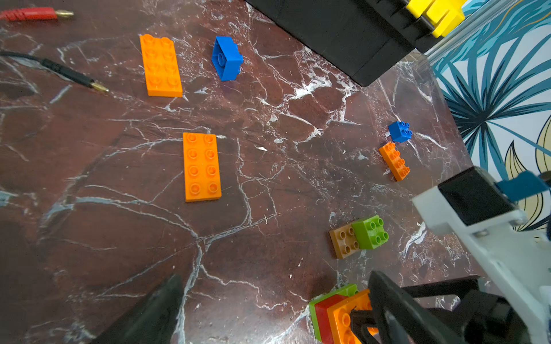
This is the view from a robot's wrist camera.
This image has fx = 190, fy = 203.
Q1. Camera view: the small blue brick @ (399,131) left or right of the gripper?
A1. right

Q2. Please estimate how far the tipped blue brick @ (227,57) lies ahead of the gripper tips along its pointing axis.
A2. 7.3 in

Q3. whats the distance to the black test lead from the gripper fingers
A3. 9.1 in

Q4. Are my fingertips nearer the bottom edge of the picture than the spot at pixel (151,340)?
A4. no

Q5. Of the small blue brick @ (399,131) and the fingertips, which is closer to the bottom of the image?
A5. the fingertips

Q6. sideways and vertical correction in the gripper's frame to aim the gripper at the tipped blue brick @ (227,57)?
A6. 2.1 in left / 3.8 in up

